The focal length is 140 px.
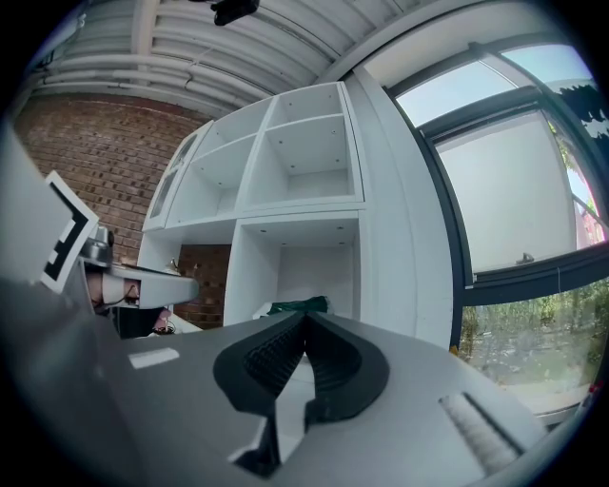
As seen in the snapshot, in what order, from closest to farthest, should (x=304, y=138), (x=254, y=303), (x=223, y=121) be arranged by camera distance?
(x=254, y=303) → (x=304, y=138) → (x=223, y=121)

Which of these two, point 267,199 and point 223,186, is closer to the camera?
point 267,199

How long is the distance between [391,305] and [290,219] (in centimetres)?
33.9

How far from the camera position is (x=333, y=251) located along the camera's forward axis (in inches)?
18.14

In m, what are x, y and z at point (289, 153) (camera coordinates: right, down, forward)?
(-0.061, -0.324, 0.483)

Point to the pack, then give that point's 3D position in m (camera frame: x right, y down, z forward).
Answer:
[297,305], at (-0.019, 0.141, 0.294)

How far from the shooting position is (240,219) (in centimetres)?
31.1

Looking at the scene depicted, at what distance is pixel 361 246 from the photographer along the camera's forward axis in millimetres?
228

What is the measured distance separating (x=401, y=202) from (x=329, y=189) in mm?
262

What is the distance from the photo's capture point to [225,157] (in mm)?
490

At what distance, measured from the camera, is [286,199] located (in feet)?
1.881

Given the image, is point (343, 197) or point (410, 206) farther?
point (410, 206)

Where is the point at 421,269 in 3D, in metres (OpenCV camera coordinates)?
(0.294, 0.074, 0.307)

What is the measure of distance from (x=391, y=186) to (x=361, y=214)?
0.918 feet

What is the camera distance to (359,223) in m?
0.239

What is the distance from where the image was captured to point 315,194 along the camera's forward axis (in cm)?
54.5

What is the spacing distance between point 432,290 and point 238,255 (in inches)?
18.32

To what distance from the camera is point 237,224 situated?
31.0cm
